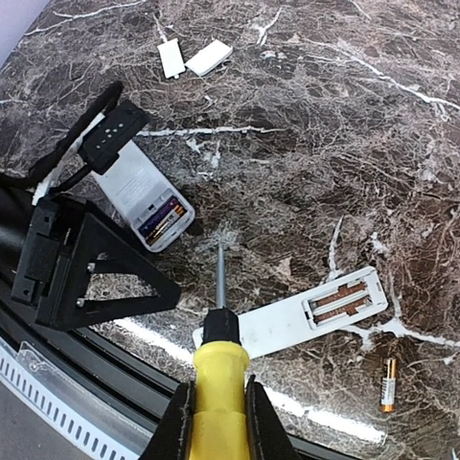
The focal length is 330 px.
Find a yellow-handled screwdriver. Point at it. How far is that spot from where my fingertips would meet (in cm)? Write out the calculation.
Where the fingertips would meet: at (220, 397), depth: about 9.4 cm
Yellow-handled screwdriver: at (220, 361), depth: about 9.4 cm
Ahead = object depth - fingertip depth = 9.4 - 9.4 = 0.0 cm
Right of the fingertips: about 0.0 cm
Down from the fingertips: about -1.2 cm
Total distance = sqrt(ahead^2 + right^2 + down^2) = sqrt(0.0^2 + 0.0^2 + (-1.2)^2) = 1.2 cm
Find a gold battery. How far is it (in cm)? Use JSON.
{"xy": [388, 382], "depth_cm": 21.0}
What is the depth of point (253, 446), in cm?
6.0
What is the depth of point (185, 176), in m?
0.303
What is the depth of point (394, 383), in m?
0.209
